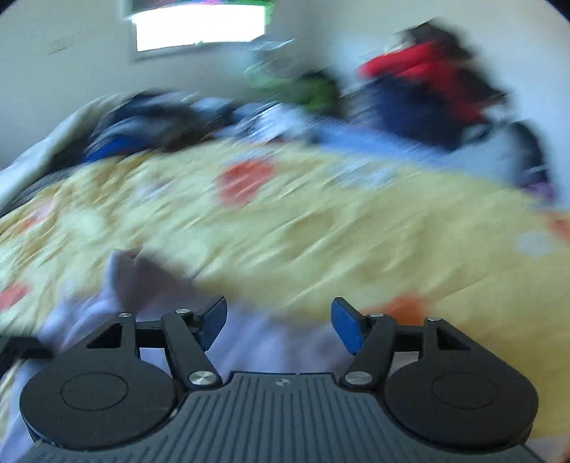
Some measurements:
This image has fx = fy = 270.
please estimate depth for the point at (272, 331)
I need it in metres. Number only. 0.175
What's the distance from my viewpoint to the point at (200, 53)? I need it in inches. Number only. 61.6
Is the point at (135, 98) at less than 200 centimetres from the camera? yes
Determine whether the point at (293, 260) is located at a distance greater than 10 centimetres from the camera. yes
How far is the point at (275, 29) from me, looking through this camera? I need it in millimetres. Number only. 1777
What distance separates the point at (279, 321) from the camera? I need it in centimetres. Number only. 18.1
